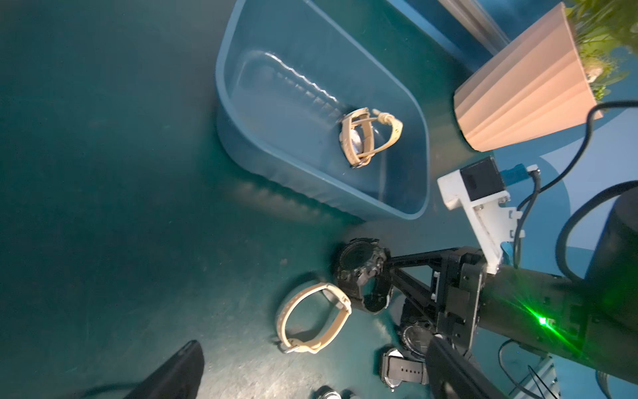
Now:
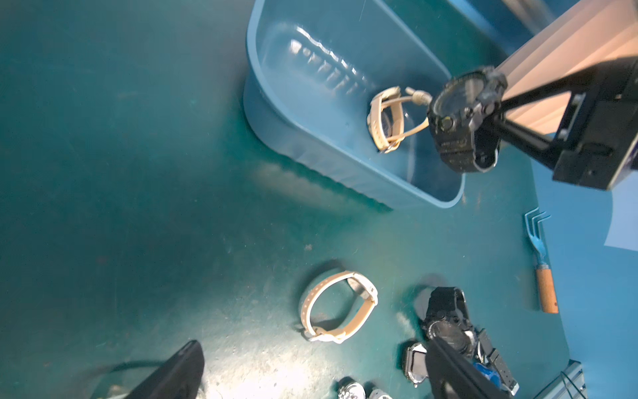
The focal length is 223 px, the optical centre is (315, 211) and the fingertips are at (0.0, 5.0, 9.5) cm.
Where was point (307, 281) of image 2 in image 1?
[283, 294]
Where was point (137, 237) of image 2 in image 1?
[110, 260]
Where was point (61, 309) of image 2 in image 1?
[30, 336]
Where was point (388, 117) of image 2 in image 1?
[360, 135]
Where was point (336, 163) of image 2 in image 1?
[306, 182]
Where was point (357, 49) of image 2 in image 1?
[328, 73]
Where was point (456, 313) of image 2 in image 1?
[427, 318]
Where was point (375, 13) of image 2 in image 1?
[341, 42]
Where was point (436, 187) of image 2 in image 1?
[404, 199]
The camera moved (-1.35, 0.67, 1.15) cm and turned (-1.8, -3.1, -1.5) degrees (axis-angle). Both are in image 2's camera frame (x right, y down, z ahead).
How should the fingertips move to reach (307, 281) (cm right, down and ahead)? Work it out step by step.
Match in image 1: (283, 294)
Lens distortion: small
Corrected for the turn = (283, 294) rotated by (1.8, 3.1, 1.5) degrees = (293, 285)
Parallax in x = 293 - 307 = -14 px
Pixels from centre = 293 - 315 = -22 px
Depth = (focal length × move right - pixels from centre × move ahead) / parallax = (223 × (-1.35) - (-22) × 1.15) / (-14) = (-301.05 - (-25.3)) / (-14) = -275.75 / (-14) = 19.7 cm
Right of the camera ≈ -0.7 cm
Down from the camera ≈ 5.7 cm
From the fingertips = (right, down, depth) - fingertips = (-0.7, 5.7, 19.7) - (0.0, 5.0, 9.5) = (-0.7, 0.7, 10.2) cm
Would the fingertips close on that exact spot? no
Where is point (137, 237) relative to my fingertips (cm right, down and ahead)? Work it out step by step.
Match in image 1: (110, 260)
Lens distortion: small
Corrected for the turn = (110, 260) rotated by (1.8, 3.1, 1.5) degrees = (131, 246)
Parallax in y = 246 - 237 = 9 px, too small to triangulate
Depth by eye ≈ 14.8 cm
Right of the camera = (x - centre x) × depth / focal length = (137 - 315) × 14.8 / 223 = -11.8 cm
Down from the camera = (y - centre y) × depth / focal length = (237 - 211) × 14.8 / 223 = 1.7 cm
From the fingertips = (right, down, depth) - fingertips = (-11.8, 1.7, 14.8) - (0.0, 5.0, 9.5) = (-11.8, -3.3, 5.3) cm
Would the fingertips close on that exact spot? no
